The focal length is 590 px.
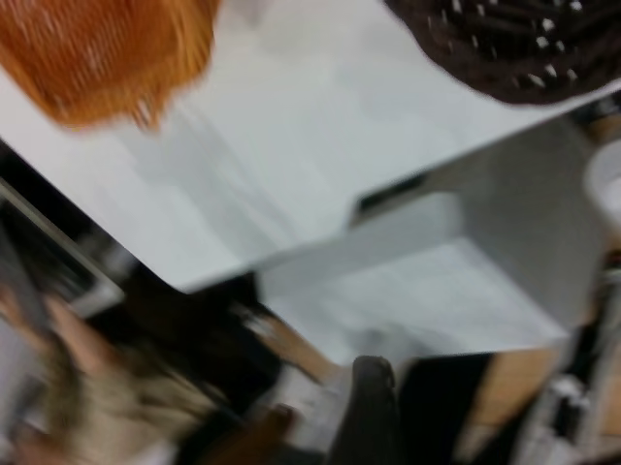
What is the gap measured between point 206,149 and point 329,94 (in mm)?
176

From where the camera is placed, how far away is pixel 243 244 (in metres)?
0.640

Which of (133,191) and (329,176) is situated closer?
(329,176)

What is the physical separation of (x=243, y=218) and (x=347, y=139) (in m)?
0.205

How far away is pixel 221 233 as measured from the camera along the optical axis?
0.648 m

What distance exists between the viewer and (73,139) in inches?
26.75

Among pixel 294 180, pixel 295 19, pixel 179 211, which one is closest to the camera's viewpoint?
pixel 295 19

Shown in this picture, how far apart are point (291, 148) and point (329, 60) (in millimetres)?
102

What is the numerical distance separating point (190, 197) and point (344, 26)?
0.323 m

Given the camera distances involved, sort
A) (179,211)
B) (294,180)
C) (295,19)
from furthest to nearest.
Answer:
(179,211) > (294,180) > (295,19)

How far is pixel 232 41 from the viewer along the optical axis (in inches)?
16.04

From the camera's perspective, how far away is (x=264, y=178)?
51.7 centimetres

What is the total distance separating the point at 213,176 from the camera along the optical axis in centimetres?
56.3

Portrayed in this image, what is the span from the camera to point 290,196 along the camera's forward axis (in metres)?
0.514

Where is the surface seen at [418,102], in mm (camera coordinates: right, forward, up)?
(68, 356, 81)

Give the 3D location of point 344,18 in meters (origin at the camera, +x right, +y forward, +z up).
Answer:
(0.023, 0.341, 0.126)

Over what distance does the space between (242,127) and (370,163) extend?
11.7 cm

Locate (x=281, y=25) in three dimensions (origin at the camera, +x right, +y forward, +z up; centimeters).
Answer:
(-1.5, 37.2, 13.3)

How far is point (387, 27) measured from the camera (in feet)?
1.079

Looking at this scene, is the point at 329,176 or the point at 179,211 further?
the point at 179,211

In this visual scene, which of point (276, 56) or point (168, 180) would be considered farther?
point (168, 180)

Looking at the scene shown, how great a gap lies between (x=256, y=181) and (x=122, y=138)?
172mm

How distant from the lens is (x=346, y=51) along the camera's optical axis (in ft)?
1.174
